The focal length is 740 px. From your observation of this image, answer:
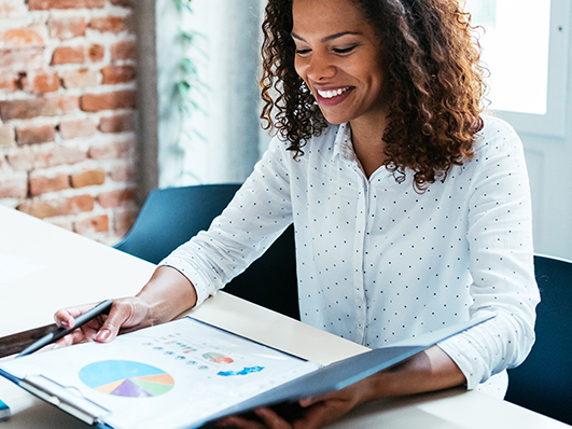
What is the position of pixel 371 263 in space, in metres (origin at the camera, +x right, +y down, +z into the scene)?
(0.14, 0.08, 1.27)

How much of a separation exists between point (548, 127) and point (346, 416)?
148cm

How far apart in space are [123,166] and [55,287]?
64.9 inches

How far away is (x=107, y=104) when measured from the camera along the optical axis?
9.04 feet

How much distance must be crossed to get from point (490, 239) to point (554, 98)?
3.64ft

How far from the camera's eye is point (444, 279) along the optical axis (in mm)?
1248

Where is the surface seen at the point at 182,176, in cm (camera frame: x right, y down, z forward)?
(-40, -15, 288)

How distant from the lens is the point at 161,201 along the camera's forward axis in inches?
69.8

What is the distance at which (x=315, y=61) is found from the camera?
119cm

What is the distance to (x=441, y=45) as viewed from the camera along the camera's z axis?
3.89ft

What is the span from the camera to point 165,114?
110 inches

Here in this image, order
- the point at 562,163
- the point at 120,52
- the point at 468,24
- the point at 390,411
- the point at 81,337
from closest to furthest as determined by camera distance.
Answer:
the point at 390,411 < the point at 81,337 < the point at 468,24 < the point at 562,163 < the point at 120,52

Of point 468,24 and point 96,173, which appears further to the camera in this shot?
point 96,173

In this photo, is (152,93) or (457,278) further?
(152,93)

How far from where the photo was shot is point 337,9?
1159 millimetres

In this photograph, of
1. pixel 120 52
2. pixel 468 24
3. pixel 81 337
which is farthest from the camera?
pixel 120 52

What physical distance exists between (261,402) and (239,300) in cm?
55

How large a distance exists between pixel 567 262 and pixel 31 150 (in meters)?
1.96

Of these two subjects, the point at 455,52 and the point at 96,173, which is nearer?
the point at 455,52

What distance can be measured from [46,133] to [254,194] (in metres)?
1.48

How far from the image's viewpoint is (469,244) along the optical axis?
47.0 inches

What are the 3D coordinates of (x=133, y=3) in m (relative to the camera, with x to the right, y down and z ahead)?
(-0.57, -0.79, 2.74)

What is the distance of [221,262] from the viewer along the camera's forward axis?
1320 millimetres
